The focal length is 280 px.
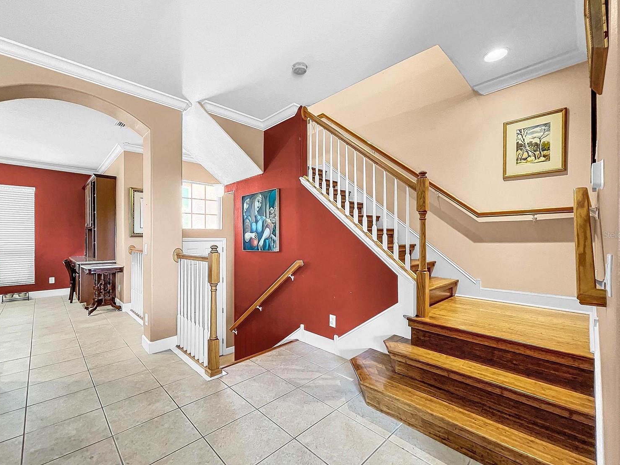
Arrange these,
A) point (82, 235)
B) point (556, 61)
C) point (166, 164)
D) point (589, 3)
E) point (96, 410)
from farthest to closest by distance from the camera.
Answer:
1. point (82, 235)
2. point (166, 164)
3. point (556, 61)
4. point (96, 410)
5. point (589, 3)

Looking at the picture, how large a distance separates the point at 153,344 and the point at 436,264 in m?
3.19

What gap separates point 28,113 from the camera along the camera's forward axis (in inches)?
137

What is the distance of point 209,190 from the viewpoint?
17.9ft

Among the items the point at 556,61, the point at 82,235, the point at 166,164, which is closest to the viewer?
the point at 556,61

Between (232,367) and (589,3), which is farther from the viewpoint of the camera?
(232,367)

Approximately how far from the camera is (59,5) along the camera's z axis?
191 centimetres

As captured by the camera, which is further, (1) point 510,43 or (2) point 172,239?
(2) point 172,239

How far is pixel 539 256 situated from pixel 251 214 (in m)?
3.41

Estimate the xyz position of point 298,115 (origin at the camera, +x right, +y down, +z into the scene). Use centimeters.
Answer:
(-15, -147, 350)

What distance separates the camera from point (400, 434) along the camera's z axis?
66.4 inches

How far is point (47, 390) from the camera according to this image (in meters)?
2.16

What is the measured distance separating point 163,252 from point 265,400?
1.88 meters

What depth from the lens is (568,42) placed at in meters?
2.18

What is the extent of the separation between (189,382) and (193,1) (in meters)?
2.84

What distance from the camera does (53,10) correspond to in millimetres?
1944

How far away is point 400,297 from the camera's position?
241cm

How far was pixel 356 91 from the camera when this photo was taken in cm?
395

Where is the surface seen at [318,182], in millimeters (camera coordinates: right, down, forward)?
(106, -598, 3339)

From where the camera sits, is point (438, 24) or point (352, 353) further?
point (352, 353)

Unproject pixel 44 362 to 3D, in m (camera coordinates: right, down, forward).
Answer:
(-2.53, 1.24, 2.62)

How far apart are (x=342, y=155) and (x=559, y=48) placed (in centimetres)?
235

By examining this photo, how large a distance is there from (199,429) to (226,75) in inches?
116
